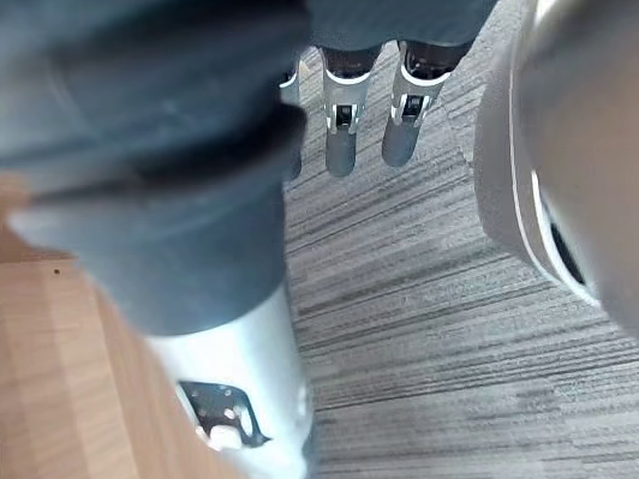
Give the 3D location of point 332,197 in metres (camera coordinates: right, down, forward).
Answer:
(0.022, -0.079, 0.697)

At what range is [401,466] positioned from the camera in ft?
2.109

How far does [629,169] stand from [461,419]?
603 mm

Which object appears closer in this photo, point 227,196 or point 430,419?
point 227,196

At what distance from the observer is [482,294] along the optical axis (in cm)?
57.9

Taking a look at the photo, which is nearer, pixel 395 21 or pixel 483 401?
pixel 395 21

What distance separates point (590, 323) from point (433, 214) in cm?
26.1

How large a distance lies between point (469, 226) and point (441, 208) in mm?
51

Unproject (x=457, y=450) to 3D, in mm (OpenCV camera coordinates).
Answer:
(225, 348, 599)

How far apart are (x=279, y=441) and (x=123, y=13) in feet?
0.211

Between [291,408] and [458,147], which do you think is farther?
[458,147]

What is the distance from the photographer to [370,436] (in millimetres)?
670

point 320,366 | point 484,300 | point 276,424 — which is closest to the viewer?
point 276,424

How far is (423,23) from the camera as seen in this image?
0.070 m

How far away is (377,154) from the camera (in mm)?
652

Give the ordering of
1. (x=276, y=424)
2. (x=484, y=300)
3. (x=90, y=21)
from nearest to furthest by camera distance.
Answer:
(x=90, y=21) < (x=276, y=424) < (x=484, y=300)

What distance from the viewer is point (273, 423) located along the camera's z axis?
60 millimetres

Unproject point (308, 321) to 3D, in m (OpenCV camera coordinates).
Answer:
(-0.025, 0.165, 0.729)

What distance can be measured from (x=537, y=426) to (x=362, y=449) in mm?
301

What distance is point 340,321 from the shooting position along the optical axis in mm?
695

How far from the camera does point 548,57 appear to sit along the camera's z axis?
0.408ft

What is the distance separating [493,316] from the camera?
1.876 ft
